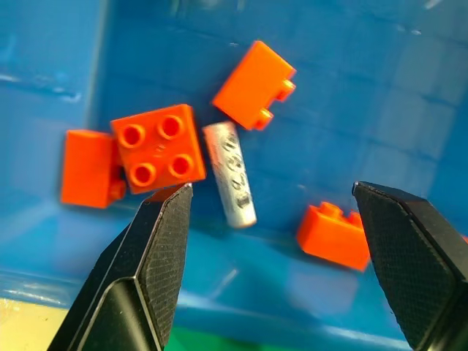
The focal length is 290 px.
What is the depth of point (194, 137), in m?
0.121
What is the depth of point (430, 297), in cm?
6.3
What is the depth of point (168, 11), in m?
0.129
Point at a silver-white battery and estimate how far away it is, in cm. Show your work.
Location: (221, 138)
Edge pixels: (217, 123), (244, 227)
Size in pixels = √((244 - 217)² + (227 - 123)²) = 107 px
Real size ≈ 4.8 cm
Distance = focal length × real size / size in pixels = 290 × 4.8 / 107 = 13.0 cm
